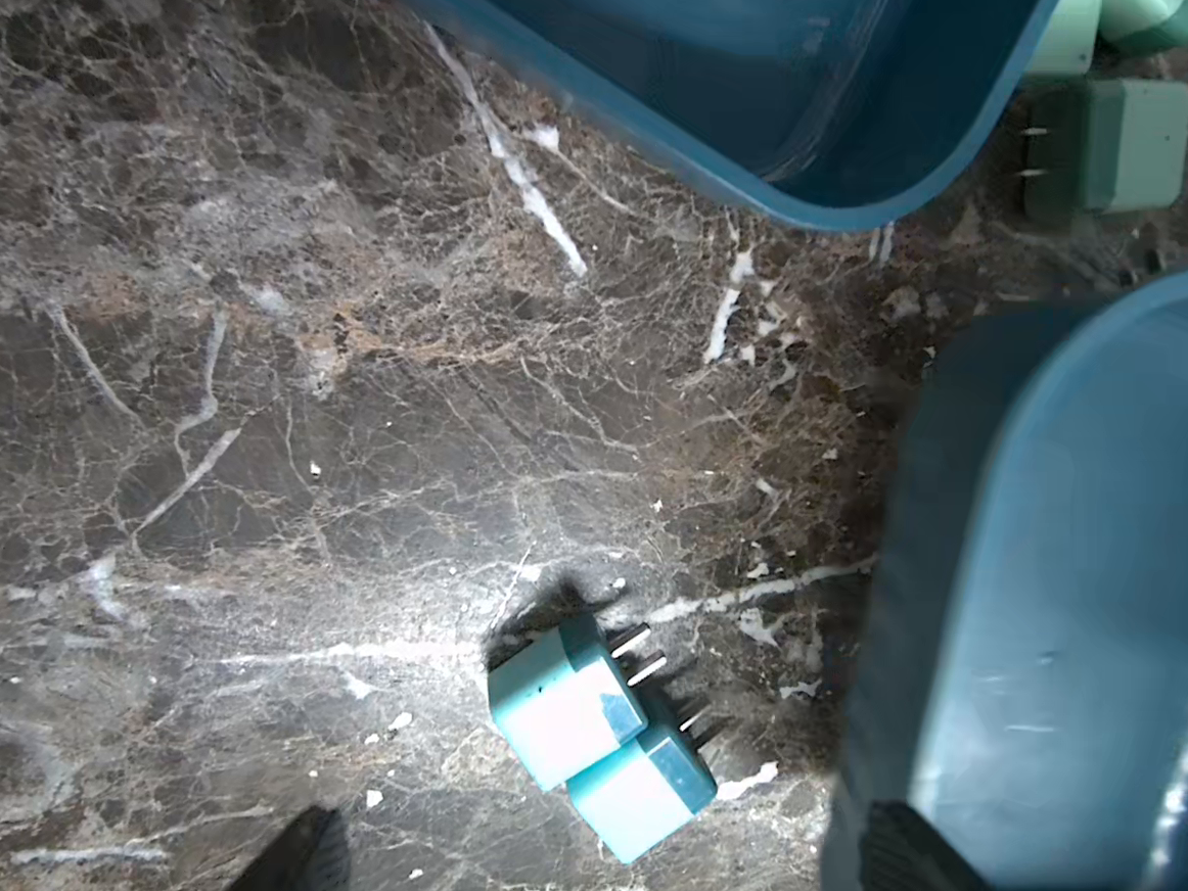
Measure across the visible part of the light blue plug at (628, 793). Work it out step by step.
Actual size ≈ 4.5 cm
Edges: (591, 826), (687, 742)
Size in pixels = √((687 - 591)² + (826 - 742)²) = 128 px
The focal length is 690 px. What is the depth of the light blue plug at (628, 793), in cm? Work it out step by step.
Distance = focal length × actual size / size in pixels = 690 × 4.5 / 128 = 24.3 cm
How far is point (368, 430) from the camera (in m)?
0.227
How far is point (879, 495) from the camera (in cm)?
27.5
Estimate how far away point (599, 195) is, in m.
0.227
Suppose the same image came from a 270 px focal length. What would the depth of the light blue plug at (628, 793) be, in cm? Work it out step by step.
Distance = focal length × actual size / size in pixels = 270 × 4.5 / 128 = 9.5 cm
